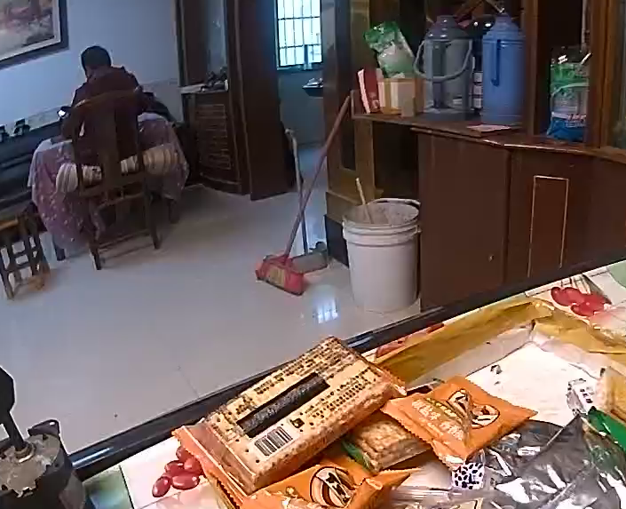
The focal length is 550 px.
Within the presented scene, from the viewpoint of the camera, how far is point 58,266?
3.294 meters

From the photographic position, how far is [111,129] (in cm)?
291.6

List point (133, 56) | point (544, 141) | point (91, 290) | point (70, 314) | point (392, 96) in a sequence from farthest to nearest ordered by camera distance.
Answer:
point (133, 56) > point (91, 290) > point (70, 314) > point (392, 96) > point (544, 141)

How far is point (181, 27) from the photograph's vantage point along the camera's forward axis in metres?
4.643

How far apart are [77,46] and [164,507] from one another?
5245 millimetres

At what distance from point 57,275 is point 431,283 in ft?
7.794

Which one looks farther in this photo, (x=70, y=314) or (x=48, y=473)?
(x=70, y=314)

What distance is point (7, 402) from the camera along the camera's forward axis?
0.478 ft

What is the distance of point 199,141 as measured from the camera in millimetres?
4519

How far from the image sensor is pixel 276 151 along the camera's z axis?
3937 mm

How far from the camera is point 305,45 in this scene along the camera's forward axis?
5.284 meters

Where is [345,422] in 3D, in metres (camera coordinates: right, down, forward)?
(0.017, 0.094, 0.299)

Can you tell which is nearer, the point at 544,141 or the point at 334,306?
the point at 544,141

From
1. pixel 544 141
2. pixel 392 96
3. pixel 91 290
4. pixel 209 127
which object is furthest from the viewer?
pixel 209 127

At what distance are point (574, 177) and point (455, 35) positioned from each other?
618 millimetres

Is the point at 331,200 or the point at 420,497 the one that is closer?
the point at 420,497

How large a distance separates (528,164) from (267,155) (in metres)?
2.671

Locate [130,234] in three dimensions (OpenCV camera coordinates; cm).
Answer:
(-115.9, -17.0, 333.9)

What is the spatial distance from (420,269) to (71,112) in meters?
2.116

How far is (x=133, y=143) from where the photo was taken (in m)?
3.099

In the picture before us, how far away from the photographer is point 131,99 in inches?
114.61

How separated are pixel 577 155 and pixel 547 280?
102.9cm

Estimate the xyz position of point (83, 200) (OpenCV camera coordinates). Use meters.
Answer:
(-1.369, -0.375, 3.059)
